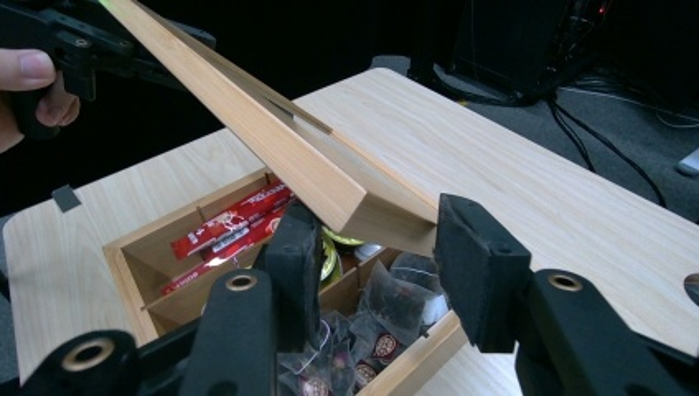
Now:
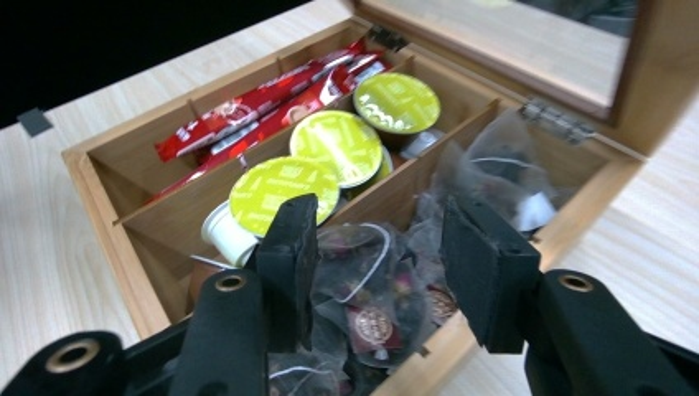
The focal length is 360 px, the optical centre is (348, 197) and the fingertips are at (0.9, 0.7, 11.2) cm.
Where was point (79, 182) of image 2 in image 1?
[116, 273]
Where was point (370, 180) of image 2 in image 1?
[328, 278]
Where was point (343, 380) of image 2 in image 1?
out of view
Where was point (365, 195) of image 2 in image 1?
[324, 290]
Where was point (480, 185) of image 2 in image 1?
[400, 288]
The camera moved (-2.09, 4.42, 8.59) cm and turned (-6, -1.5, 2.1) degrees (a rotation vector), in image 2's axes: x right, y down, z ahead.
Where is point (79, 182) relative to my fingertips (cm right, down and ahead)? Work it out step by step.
In image 1: (116, 273)
Lens distortion: small
Corrected for the turn = (116, 273) rotated by (6, 1.5, -2.1) degrees = (135, 241)
Parallax in y = 241 - 182 = 59 px
Pixels from centre = 241 - 197 = 44 px
Depth = (focal length · move down - pixels from centre · move ahead) / parallax = (360 · 4.42 - 44 · 8.59) / 59 = (1591.2 - 377.96) / 59 = 1213.24 / 59 = 20.6 cm
Right of the camera ≈ -15.6 cm
Down from the camera ≈ -0.9 cm
From the fingertips = (right, down, depth) - fingertips = (-15.6, -0.9, 20.6) - (0.9, 0.7, 11.2) = (-16.5, -1.6, 9.4) cm
Between the fingers? no
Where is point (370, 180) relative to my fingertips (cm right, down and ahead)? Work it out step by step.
In image 1: (328, 278)
Lens distortion: small
Corrected for the turn = (328, 278) rotated by (6, 1.5, -2.1) degrees = (340, 240)
Parallax in y = 240 - 180 = 60 px
Pixels from centre = 240 - 197 = 43 px
Depth = (focal length · move down - pixels from centre · move ahead) / parallax = (360 · 4.42 - 43 · 8.59) / 60 = (1591.2 - 369.37) / 60 = 1221.83 / 60 = 20.4 cm
Right of the camera = (x - centre x) · depth / focal length = (370 - 348) · 20.4 / 360 = 1.2 cm
Down from the camera = (y - centre y) · depth / focal length = (180 - 197) · 20.4 / 360 = -1.0 cm
From the fingertips = (right, down, depth) - fingertips = (1.2, -1.0, 20.4) - (0.9, 0.7, 11.2) = (0.3, -1.7, 9.2) cm
Between the fingers? no
